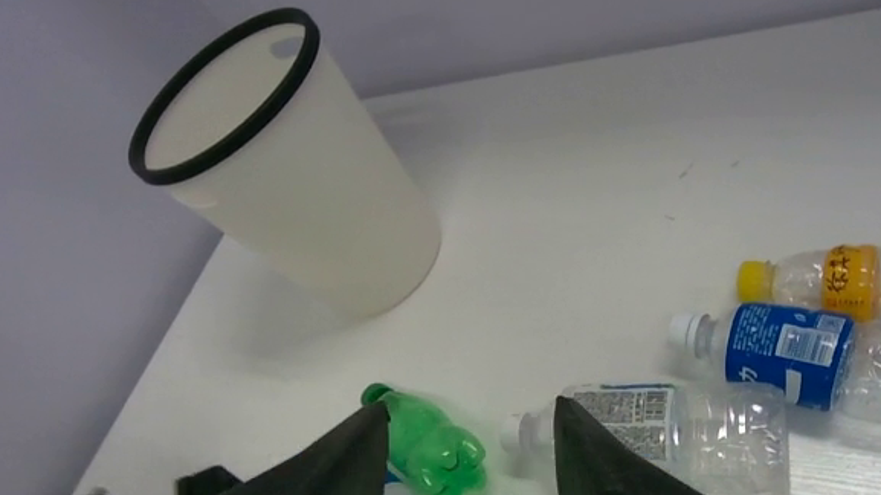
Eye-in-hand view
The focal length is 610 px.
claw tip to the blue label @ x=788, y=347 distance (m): 0.293
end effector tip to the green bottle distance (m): 0.301
